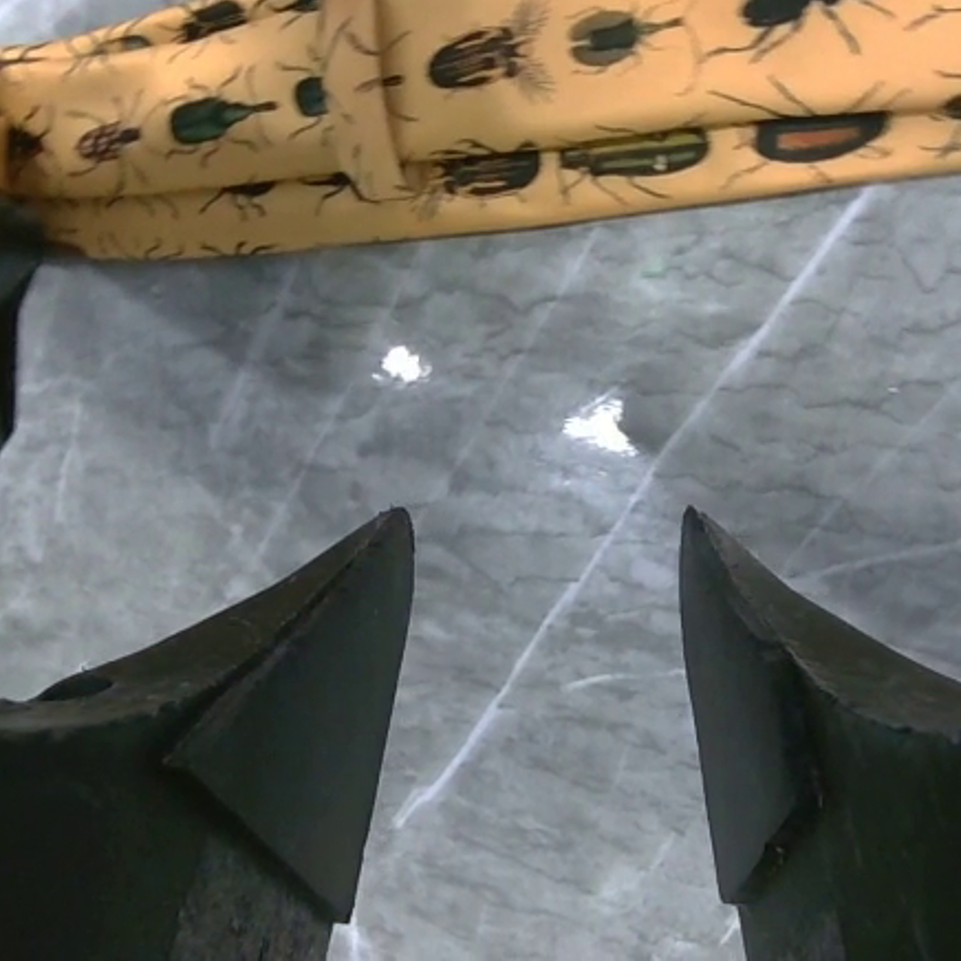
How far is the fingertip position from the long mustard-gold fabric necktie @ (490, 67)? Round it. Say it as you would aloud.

four inches

